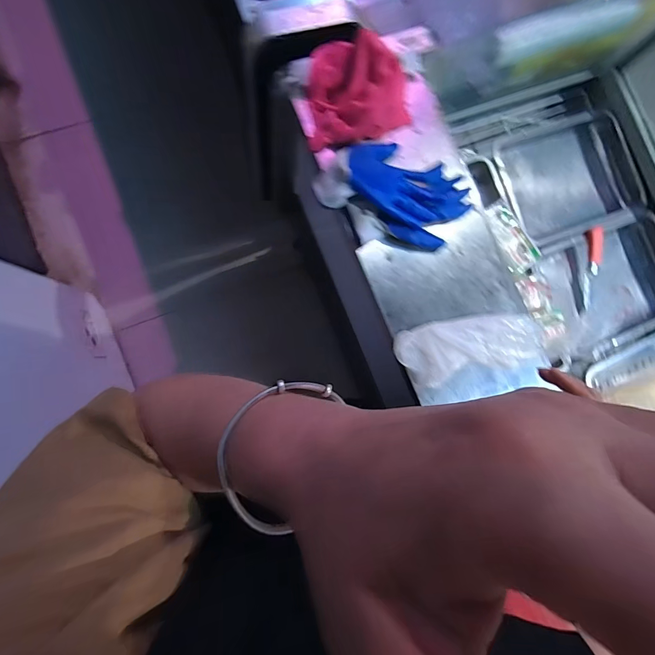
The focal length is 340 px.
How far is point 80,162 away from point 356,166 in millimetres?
1210

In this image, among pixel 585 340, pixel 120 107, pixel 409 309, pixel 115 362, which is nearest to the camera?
pixel 409 309

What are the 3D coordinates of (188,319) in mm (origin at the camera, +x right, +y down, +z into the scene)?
(-542, -30, 1344)

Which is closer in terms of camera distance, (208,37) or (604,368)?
(604,368)

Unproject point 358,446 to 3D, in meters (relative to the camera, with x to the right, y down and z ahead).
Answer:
(0.012, 0.045, 0.131)

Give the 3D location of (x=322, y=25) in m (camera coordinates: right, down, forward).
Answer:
(-0.008, -0.497, 0.568)

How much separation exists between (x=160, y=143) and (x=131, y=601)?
1.63m

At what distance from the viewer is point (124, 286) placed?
130.4 centimetres

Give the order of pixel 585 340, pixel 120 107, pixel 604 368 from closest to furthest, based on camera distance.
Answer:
1. pixel 585 340
2. pixel 604 368
3. pixel 120 107

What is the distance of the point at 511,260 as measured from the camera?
0.82m

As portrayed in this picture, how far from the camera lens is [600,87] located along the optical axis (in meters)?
0.90

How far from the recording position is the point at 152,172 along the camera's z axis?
1.40 metres

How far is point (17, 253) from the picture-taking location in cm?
110.5

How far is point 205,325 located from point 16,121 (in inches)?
39.94

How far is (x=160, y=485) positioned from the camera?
0.20 meters

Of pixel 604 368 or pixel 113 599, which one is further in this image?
pixel 604 368

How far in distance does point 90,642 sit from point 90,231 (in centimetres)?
146.1

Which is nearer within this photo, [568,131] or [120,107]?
[568,131]

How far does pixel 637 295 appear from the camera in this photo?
93.2cm

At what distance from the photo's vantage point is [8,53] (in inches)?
49.45

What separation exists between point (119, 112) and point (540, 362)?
161.4 cm

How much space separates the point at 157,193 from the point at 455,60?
118.6 centimetres

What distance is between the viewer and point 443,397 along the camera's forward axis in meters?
0.55
